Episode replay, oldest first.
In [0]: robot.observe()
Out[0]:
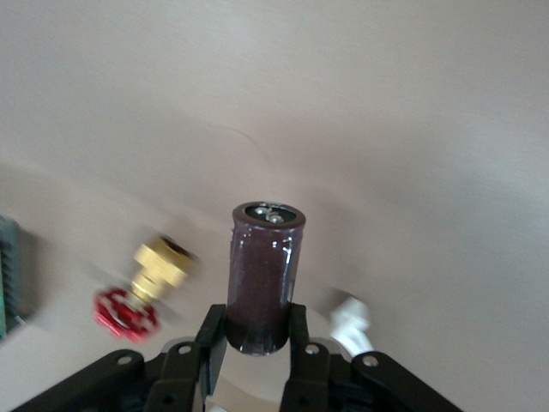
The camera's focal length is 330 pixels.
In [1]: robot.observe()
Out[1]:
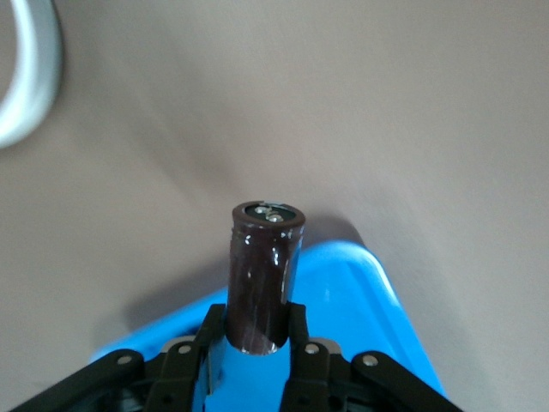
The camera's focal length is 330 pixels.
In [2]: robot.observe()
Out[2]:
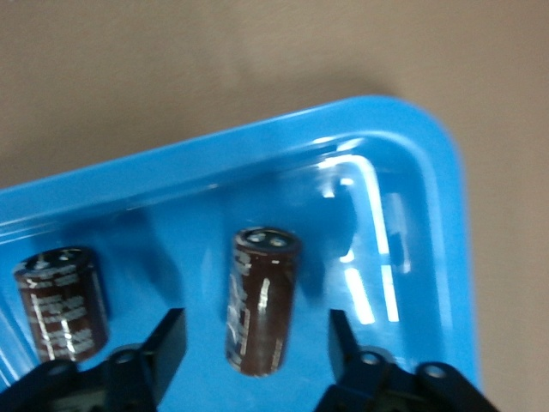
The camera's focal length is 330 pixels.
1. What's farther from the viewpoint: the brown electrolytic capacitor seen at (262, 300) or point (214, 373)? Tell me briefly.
Point (214, 373).
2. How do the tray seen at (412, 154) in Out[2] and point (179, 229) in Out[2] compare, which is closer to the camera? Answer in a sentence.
The tray seen at (412, 154) in Out[2] is nearer.
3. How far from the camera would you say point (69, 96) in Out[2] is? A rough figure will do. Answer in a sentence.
Its depth is about 6 inches.
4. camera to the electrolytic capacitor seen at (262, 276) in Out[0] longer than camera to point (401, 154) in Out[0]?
No.
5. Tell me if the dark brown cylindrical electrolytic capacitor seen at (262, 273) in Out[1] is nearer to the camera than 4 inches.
No.
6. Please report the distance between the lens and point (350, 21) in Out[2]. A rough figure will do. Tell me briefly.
5 inches, roughly.
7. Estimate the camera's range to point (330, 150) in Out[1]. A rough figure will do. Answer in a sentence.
It's roughly 10 inches from the lens.
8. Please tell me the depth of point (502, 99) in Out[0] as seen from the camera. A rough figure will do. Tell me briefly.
Around 8 inches.
